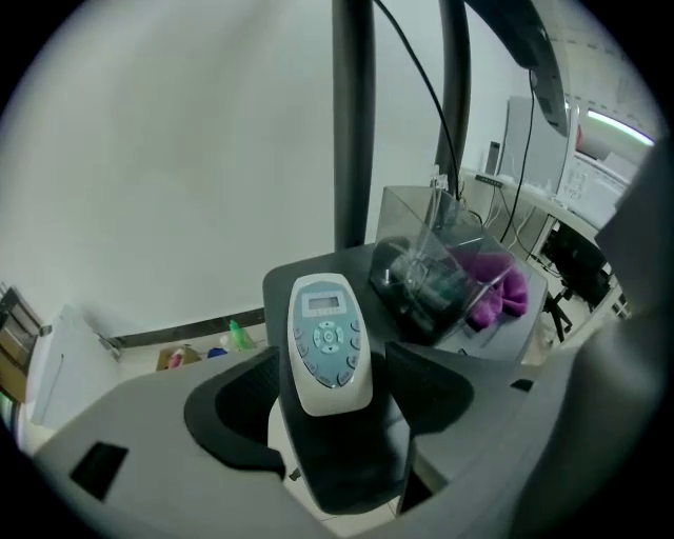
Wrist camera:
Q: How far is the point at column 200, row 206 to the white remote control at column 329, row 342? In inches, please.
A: around 24.2 in
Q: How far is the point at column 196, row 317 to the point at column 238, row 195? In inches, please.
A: around 26.1 in
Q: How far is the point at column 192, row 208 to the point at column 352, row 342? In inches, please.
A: around 25.1 in
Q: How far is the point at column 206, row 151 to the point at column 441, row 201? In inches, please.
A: around 23.8 in
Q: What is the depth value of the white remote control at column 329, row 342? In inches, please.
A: around 3.4 in
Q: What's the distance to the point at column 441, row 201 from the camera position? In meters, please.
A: around 0.127 m
